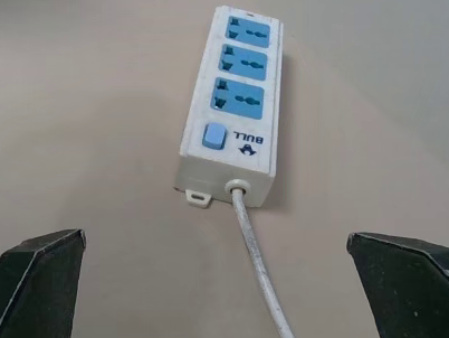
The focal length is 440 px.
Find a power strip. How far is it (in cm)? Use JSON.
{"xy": [229, 141], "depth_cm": 25.9}
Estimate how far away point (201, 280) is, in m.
0.242
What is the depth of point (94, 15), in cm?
38.2
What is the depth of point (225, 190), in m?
0.268
